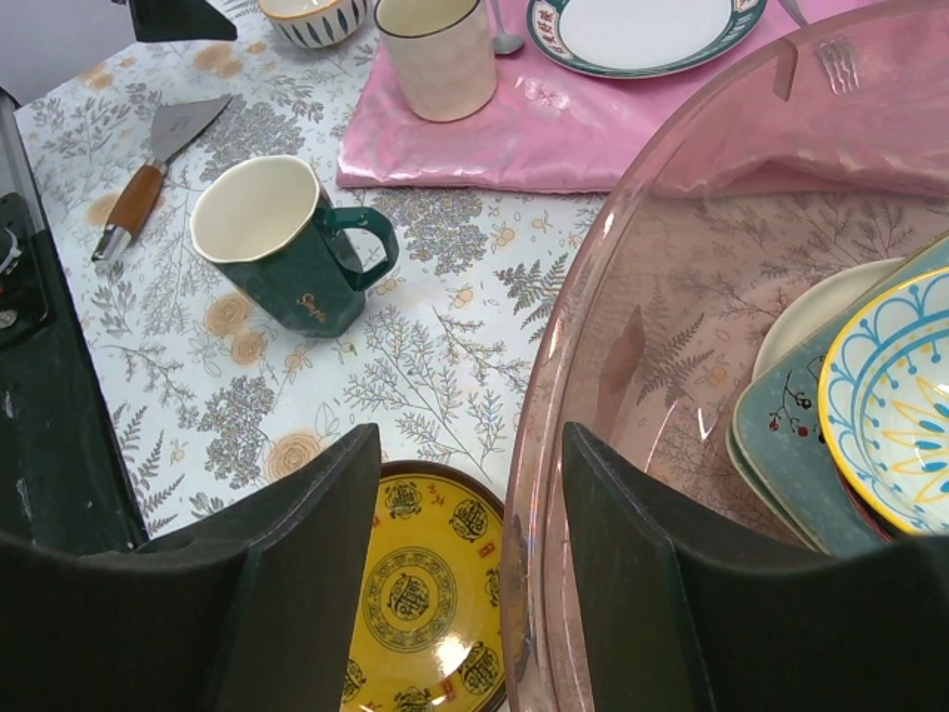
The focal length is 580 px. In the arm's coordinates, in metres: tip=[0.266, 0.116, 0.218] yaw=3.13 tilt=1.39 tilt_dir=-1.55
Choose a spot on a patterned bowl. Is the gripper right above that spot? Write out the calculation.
Patterned bowl: at (881, 392)
Where the gripper would land: (498, 492)
Offset right in the picture ~ 0.155 m
Offset up in the picture ~ 0.052 m
Picture right, in the arm's axes = (cos(yaw), sin(yaw)) = (cos(3.13), sin(3.13)) = (-1.000, 0.012)
Picture up, in the arm's axes = (-sin(yaw), cos(yaw)) = (-0.012, -1.000)
Move = offset right * picture right + offset up * picture up = 0.155 * (-1.000, 0.012) + 0.052 * (-0.012, -1.000) = (-0.156, -0.050) m
New position = tip + move = (0.266, 0.116) + (-0.156, -0.050) = (0.110, 0.066) m
Distance to move = sqrt((-0.156)**2 + (-0.050)**2) = 0.164 m
Lined up (within 0.02 m)? 0.164 >= 0.02, so no
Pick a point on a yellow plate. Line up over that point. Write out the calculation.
Yellow plate: at (426, 637)
Where the gripper would land: (498, 492)
Offset right in the picture ~ -0.063 m
Offset up in the picture ~ -0.032 m
Picture right, in the arm's axes = (cos(yaw), sin(yaw)) = (cos(3.13), sin(3.13)) = (-1.000, 0.012)
Picture up, in the arm's axes = (-sin(yaw), cos(yaw)) = (-0.012, -1.000)
Move = offset right * picture right + offset up * picture up = -0.063 * (-1.000, 0.012) + (-0.032) * (-0.012, -1.000) = (0.063, 0.031) m
New position = tip + move = (0.266, 0.116) + (0.063, 0.031) = (0.329, 0.147) m
Distance to move = sqrt(0.063**2 + 0.031**2) = 0.070 m
Lined up before the move (within 0.02 m)? 0.070 >= 0.02, so no
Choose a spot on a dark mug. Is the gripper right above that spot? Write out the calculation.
Dark mug: at (264, 221)
Where the gripper would land: (498, 492)
Offset right in the picture ~ -0.146 m
Offset up in the picture ~ 0.189 m
Picture right, in the arm's axes = (cos(yaw), sin(yaw)) = (cos(3.13), sin(3.13)) = (-1.000, 0.012)
Picture up, in the arm's axes = (-sin(yaw), cos(yaw)) = (-0.012, -1.000)
Move = offset right * picture right + offset up * picture up = -0.146 * (-1.000, 0.012) + 0.189 * (-0.012, -1.000) = (0.144, -0.191) m
New position = tip + move = (0.266, 0.116) + (0.144, -0.191) = (0.410, -0.075) m
Distance to move = sqrt(0.144**2 + (-0.191)**2) = 0.239 m
Lined up (within 0.02 m)? 0.239 >= 0.02, so no
